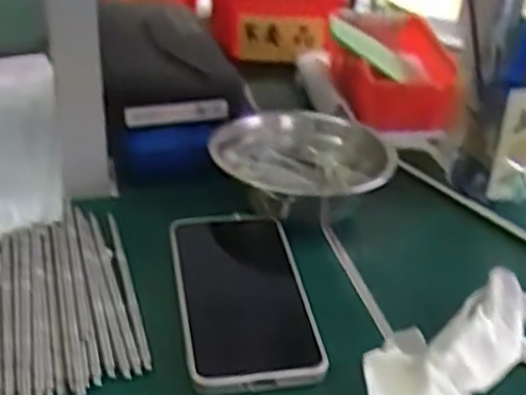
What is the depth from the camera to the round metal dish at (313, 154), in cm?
57.2
